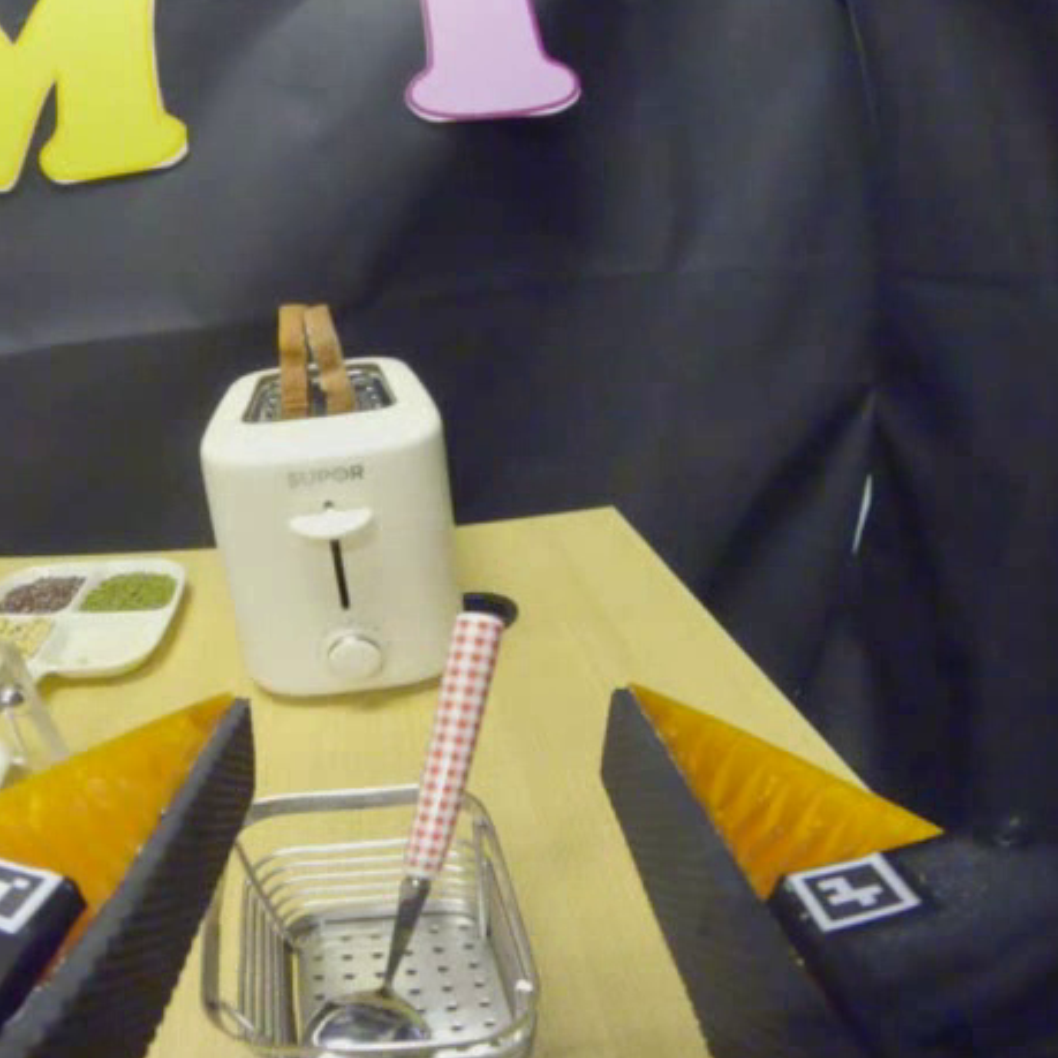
Query: What's the grasp width for the cream toaster at pixel column 333, row 478? Say it as you would aloud.
Result: twelve centimetres
